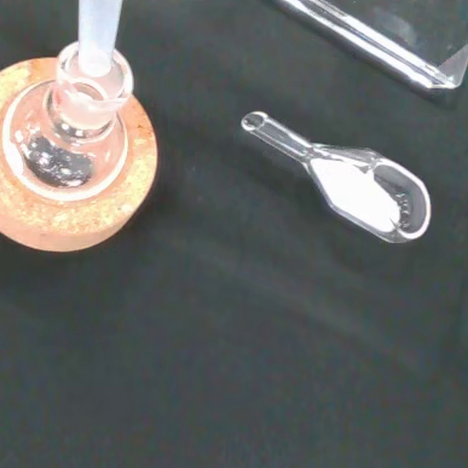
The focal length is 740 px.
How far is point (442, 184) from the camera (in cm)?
40.7
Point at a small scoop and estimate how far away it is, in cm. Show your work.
Position in the image: (365, 186)
Edge pixels: (245, 119), (428, 224)
Size in the image = sqrt((428 - 245)^2 + (224 - 119)^2) = 211 px
Real size ≈ 10.8 cm
Distance = focal length * real size / size in the image = 740 * 10.8 / 211 = 37.9 cm
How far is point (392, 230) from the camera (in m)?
0.378
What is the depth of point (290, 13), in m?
0.400
